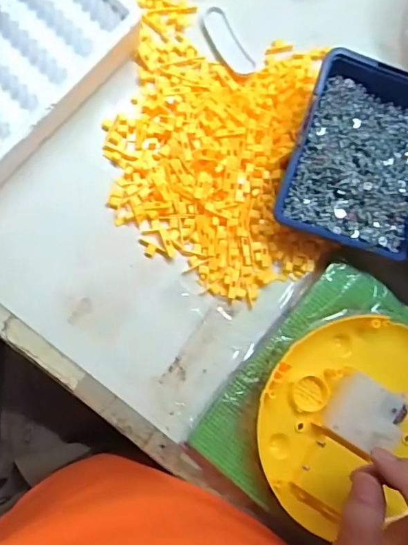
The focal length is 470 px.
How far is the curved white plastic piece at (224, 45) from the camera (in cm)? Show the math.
Edges: (205, 9), (247, 75)
Physical size ≈ 6.8 cm
Size in the image = √((247 - 205)² + (75 - 9)²) = 78 px
Distance = focal length × physical size / size in the image = 470 × 6.8 / 78 = 41.0 cm
